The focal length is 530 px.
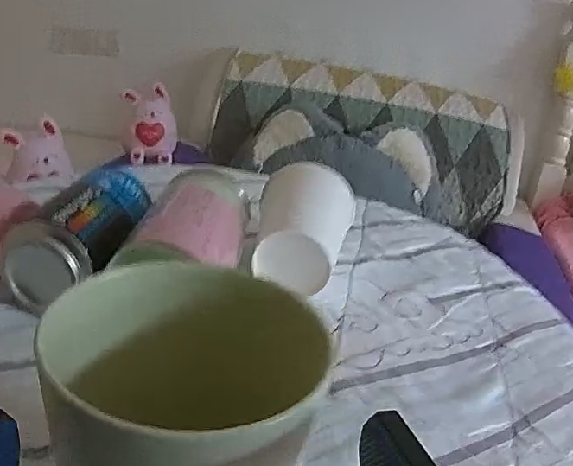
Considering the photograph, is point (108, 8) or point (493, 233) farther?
point (108, 8)

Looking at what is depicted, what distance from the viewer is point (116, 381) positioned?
155 mm

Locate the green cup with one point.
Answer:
(188, 431)

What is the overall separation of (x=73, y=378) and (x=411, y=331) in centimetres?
24.8

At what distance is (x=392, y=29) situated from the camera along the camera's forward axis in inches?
48.40

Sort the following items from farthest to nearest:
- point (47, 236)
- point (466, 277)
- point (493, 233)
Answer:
point (493, 233) > point (466, 277) > point (47, 236)

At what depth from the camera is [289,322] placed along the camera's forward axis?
0.496 feet

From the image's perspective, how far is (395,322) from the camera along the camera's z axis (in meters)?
0.35

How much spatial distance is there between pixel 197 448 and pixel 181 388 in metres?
0.07

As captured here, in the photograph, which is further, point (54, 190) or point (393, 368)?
point (54, 190)

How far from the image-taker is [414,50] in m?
1.24

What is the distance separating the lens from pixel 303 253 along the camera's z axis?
1.117 feet

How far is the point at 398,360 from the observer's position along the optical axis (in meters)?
0.31

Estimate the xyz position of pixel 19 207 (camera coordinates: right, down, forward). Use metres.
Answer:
(-0.167, -0.018, 0.308)

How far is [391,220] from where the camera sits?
52.1 centimetres

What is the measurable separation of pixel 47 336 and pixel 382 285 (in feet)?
0.99

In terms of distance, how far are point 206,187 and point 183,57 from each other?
44.60 inches

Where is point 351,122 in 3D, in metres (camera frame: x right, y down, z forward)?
(0.143, -0.236, 1.128)
